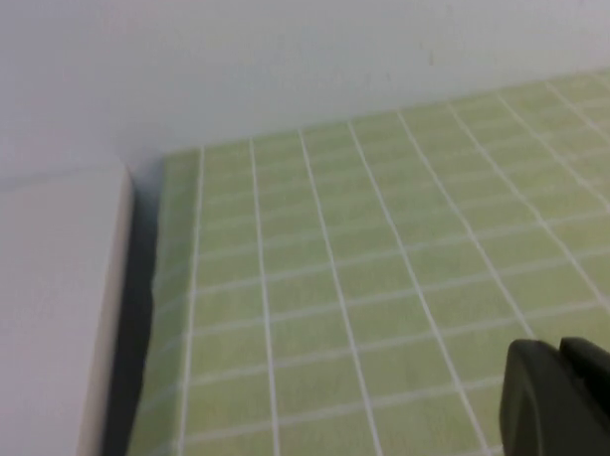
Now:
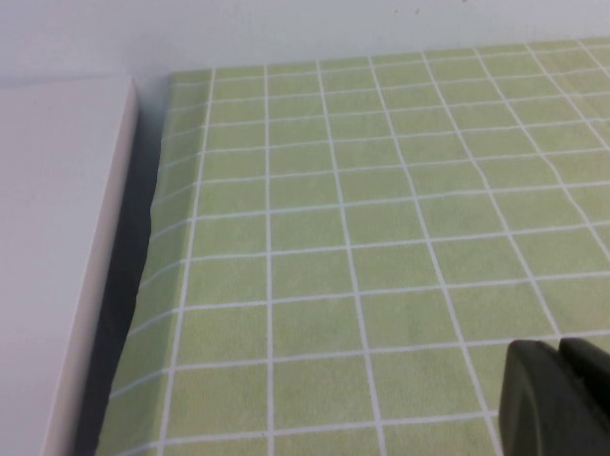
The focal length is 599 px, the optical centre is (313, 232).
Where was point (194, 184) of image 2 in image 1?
[191, 259]
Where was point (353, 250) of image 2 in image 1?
[347, 307]
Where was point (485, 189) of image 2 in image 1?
[469, 234]
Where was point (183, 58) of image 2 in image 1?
[174, 141]
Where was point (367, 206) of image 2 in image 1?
[357, 262]
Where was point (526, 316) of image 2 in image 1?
hidden
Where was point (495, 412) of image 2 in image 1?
[495, 448]
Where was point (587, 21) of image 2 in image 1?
[551, 64]
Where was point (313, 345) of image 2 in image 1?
[316, 404]
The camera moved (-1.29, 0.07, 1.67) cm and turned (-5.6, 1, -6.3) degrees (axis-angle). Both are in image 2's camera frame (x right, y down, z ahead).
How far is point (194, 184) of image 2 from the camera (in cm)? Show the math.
In image 1: (191, 259)
Lens distortion: small
Without the rotation = (191, 259) rotated by (5.6, -1, 6.3) degrees = (181, 186)
Disparity in x = 181 − 194 = -13 px
Pixels from centre = 181 − 313 = -132 px
Depth = (focal length × move right − pixels from centre × move ahead) ÷ disparity = (599 × (-1.29) − (-132) × 1.67) ÷ (-13) = (-772.71 − (-220.44)) ÷ (-13) = -552.27 ÷ (-13) = 42.5 cm
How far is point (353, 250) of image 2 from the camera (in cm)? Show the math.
In image 1: (347, 307)
Lens distortion: small
Without the rotation = (347, 307) rotated by (5.6, -1, 6.3) degrees = (331, 251)
Disparity in x = 331 − 353 = -22 px
Pixels from centre = 331 − 313 = 18 px
Depth = (focal length × move right − pixels from centre × move ahead) ÷ disparity = (599 × (-1.29) − 18 × 1.67) ÷ (-22) = (-772.71 − 30.06) ÷ (-22) = -802.77 ÷ (-22) = 36.5 cm
